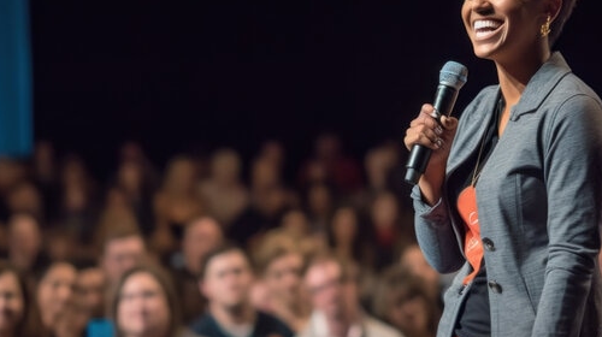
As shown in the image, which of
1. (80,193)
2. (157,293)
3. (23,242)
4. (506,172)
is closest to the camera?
(506,172)

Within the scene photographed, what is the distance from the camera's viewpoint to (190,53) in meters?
24.6

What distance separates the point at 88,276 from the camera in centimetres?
995

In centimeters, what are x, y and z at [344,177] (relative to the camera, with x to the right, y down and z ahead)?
(32, 7, 1865)

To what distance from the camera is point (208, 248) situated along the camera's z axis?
11517 mm

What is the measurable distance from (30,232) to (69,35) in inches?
468

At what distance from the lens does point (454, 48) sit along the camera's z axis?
18581 mm

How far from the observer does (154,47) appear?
2458 centimetres

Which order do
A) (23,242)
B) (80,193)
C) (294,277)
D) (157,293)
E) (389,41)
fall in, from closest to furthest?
(157,293), (294,277), (23,242), (80,193), (389,41)

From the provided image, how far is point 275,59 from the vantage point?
79.3 feet

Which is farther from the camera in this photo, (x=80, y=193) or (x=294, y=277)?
(x=80, y=193)

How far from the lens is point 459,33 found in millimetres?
16546

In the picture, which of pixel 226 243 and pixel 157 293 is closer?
pixel 157 293

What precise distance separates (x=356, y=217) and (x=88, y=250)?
1.89 metres

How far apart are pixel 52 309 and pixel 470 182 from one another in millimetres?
5526

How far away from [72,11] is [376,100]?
3263 millimetres

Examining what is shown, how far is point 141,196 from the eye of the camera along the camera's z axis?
15.4m

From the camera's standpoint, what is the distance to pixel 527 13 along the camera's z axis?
3771mm

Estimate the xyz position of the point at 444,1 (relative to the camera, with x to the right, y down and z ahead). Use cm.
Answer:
(114, -132, 2006)

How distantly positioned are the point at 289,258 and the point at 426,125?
673cm

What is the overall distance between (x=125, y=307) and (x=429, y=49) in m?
12.6

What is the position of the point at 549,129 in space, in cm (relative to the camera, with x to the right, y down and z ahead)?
(36, -6, 365)

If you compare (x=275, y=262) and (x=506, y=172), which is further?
(x=275, y=262)
